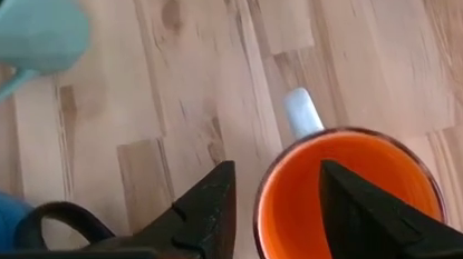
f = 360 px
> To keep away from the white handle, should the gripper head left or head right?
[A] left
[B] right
[A]
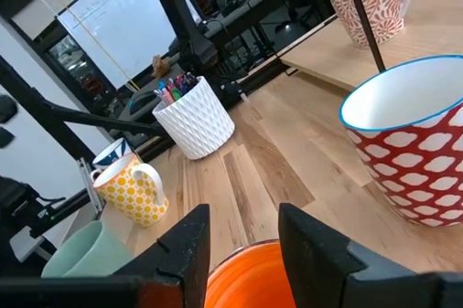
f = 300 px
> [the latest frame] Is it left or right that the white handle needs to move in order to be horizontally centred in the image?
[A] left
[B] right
[B]
